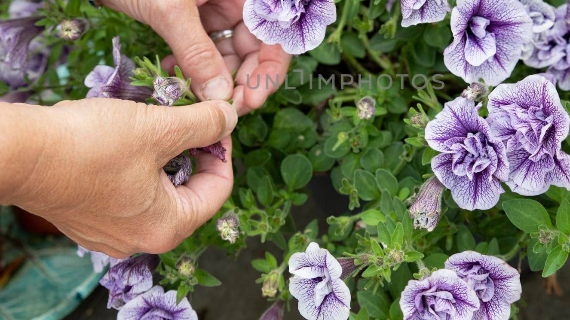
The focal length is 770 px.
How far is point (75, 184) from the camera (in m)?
0.426
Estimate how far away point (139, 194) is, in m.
0.445
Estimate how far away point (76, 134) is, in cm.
42.4
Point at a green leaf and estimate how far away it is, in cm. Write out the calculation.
Location: (526, 214)
Edge pixels: (501, 204), (551, 224)
Span in pixels = √((551 - 501)² + (224 - 204)²) = 54 px
Actual span ≈ 3.2 cm
Depth = focal length × actual span / span in pixels = 770 × 3.2 / 54 = 45.6 cm
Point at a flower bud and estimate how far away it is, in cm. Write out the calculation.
Location: (427, 205)
Edge pixels: (421, 227), (435, 176)
Span in pixels = √((435 - 421)² + (227 - 176)²) = 53 px
Actual span ≈ 3.1 cm
Depth = focal length × actual span / span in pixels = 770 × 3.1 / 53 = 45.0 cm
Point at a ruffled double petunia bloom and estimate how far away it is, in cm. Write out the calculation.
Location: (532, 135)
Edge pixels: (516, 83), (547, 189)
Span in pixels = √((547 - 516)² + (189 - 83)²) = 110 px
Actual span ≈ 6.4 cm
Depth = focal length × actual span / span in pixels = 770 × 6.4 / 110 = 44.8 cm
